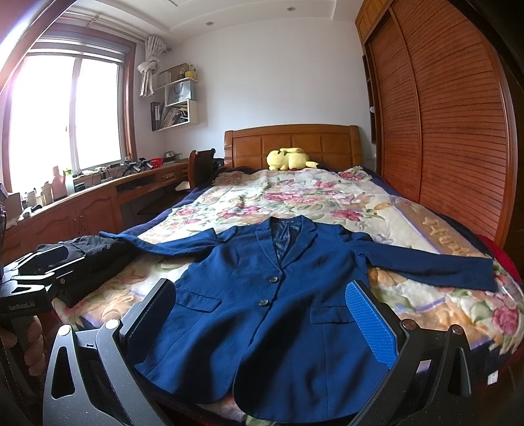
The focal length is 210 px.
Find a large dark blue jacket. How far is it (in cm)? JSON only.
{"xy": [261, 321], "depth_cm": 31.0}
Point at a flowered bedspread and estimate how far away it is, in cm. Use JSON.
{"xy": [346, 199], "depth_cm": 103.9}
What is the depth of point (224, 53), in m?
1.719
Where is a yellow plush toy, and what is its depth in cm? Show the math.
Position in the image: (286, 159)
Edge pixels: (266, 160), (308, 157)
Apparent span = √((308 - 266)² + (160 - 157)²) = 42 px
Actual span ≈ 37.5 cm
Distance = focal length · actual span / apparent span = 210 · 37.5 / 42 = 187.5 cm
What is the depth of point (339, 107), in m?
1.786
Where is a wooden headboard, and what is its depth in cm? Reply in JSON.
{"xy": [333, 145], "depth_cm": 187.9}
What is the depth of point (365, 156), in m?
1.917
